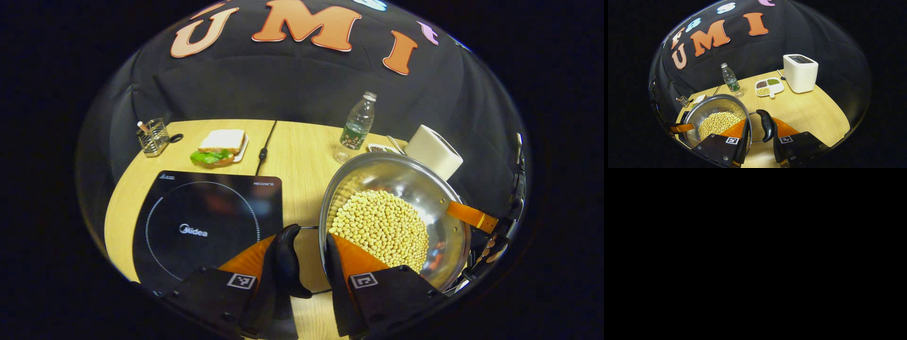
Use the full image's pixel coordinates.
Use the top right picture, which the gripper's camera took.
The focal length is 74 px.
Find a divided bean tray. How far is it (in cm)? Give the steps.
Pixel: (769, 85)
Opposite edges: (755, 91), (783, 84)
Apparent size = sqrt((783 - 755)^2 + (91 - 84)^2) = 29 px
Physical size ≈ 15.8 cm
Depth = focal length * physical size / apparent size = 74 * 15.8 / 29 = 40.3 cm
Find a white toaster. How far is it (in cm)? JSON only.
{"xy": [800, 72], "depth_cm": 25.7}
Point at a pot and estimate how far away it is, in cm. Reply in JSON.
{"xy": [713, 107], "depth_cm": 21.5}
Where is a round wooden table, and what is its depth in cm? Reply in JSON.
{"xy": [807, 112], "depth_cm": 23.2}
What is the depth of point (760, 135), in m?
0.190
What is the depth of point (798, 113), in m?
0.243
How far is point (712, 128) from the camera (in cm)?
16.2
